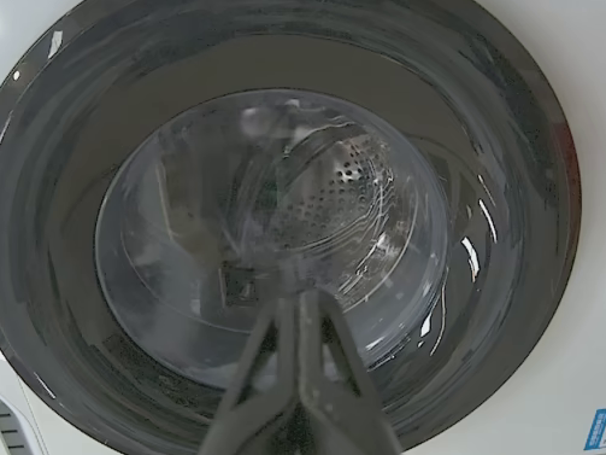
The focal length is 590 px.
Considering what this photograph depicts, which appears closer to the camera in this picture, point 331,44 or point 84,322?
point 331,44

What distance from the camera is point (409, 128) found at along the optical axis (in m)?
0.480

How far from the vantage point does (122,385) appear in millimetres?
558

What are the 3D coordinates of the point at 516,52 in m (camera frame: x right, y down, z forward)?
(0.155, -0.127, 0.438)

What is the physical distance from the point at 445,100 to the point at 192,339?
1.093 feet

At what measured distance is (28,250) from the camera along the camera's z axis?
1.565ft

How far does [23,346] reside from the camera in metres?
0.513

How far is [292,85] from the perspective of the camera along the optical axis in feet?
1.470

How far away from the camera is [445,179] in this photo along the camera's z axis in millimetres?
505

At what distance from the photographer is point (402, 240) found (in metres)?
0.565

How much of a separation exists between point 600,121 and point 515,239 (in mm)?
118

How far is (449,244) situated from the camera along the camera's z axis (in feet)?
1.752

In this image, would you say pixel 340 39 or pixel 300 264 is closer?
pixel 340 39

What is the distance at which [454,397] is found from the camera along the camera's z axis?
22.86 inches

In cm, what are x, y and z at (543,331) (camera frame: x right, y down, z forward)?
(22.4, 9.7, 54.8)

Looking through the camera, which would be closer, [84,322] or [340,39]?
[340,39]

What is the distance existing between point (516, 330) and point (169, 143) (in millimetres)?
354

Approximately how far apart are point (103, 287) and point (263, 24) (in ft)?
0.891

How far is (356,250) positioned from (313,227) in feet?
0.161

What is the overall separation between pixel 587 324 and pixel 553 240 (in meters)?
0.144

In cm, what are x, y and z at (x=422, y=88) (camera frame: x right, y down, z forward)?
(9.0, -10.5, 45.6)
